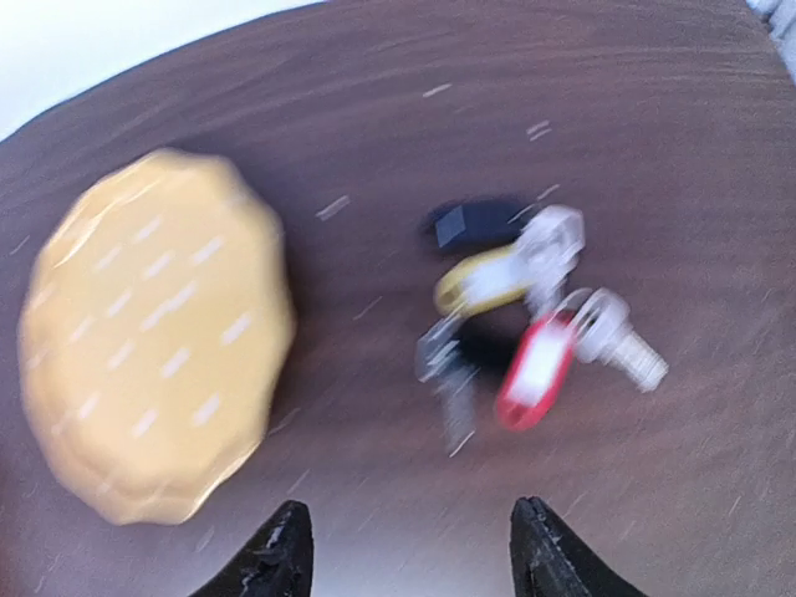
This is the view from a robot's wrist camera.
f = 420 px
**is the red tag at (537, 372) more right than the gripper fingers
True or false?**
true

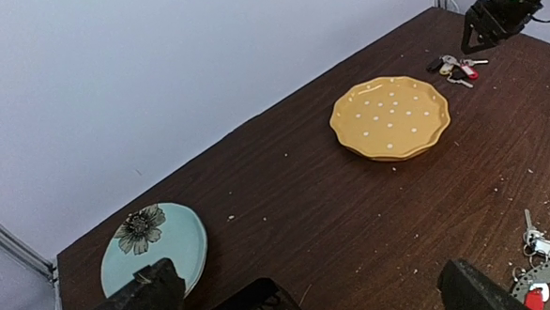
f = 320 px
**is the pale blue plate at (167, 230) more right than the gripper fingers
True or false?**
false

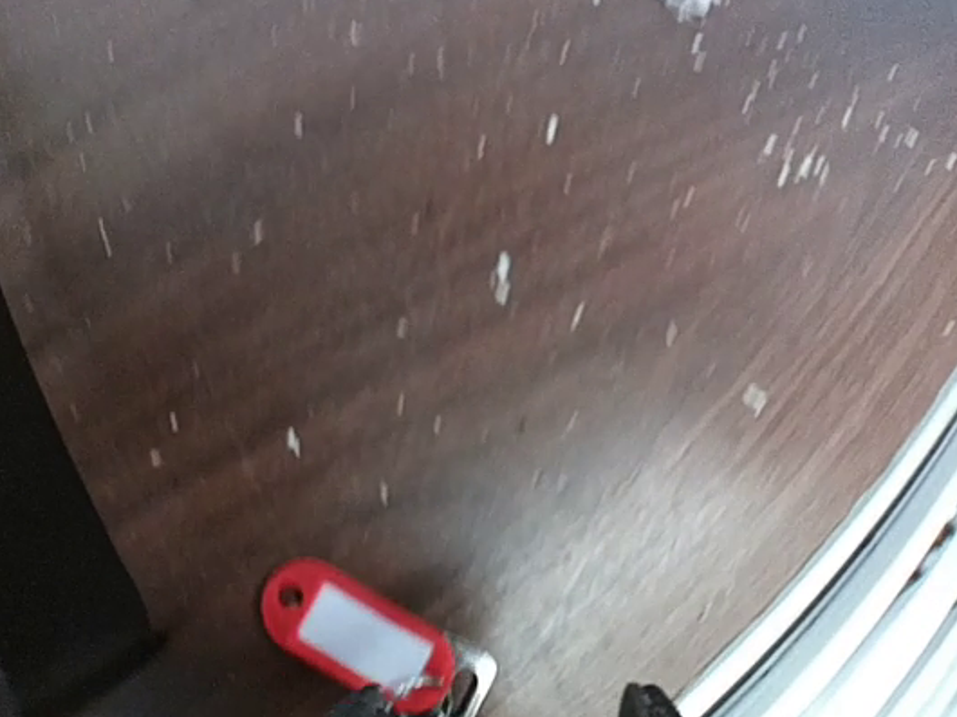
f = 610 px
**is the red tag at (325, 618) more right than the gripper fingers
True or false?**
false

